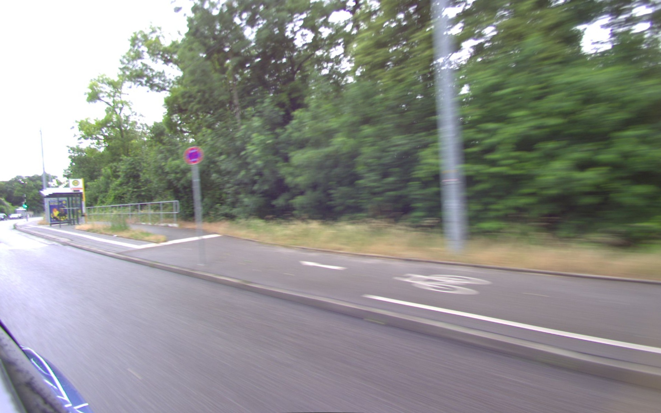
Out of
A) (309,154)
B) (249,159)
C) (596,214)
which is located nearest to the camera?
(596,214)

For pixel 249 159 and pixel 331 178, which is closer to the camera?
pixel 331 178

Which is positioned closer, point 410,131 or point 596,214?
point 596,214

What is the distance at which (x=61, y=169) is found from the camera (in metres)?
46.8

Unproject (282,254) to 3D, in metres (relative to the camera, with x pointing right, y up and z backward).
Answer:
(-1.13, -1.28, -9.10)

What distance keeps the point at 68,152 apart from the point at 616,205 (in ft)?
192

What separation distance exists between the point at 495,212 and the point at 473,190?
751mm

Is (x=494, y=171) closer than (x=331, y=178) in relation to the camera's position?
Yes

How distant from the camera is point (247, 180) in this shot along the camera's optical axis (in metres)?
15.1

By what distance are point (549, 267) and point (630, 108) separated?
352 cm

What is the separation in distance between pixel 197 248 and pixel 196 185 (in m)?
8.29

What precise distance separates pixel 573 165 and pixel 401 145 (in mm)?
4148

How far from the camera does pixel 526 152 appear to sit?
7.42 metres

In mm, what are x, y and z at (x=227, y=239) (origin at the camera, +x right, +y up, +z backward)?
(-3730, -1267, -13117)

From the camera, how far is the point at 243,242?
12078 mm

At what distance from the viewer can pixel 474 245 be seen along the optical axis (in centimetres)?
745

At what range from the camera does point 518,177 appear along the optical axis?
844cm

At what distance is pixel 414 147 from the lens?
31.2 feet

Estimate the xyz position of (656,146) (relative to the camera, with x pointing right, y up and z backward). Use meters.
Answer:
(6.88, 1.20, -7.14)

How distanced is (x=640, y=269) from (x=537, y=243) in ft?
5.01

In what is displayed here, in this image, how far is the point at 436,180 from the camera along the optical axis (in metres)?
9.25

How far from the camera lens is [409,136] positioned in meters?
9.51

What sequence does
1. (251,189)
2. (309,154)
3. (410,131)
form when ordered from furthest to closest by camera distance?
(251,189)
(309,154)
(410,131)
